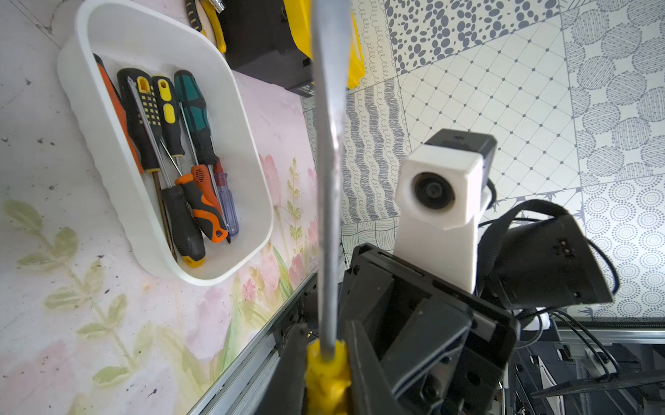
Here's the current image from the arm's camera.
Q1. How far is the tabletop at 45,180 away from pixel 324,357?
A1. The distance is about 251mm.

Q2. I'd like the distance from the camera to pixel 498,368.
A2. Looks like 132mm.

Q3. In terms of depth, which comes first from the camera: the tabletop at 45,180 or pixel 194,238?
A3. The tabletop at 45,180.

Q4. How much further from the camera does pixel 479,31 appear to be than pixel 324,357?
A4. Pixel 479,31 is 489mm farther back.

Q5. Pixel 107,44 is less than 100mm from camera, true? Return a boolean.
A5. False

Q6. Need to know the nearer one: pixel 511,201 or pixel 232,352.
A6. It looks like pixel 232,352 is nearer.

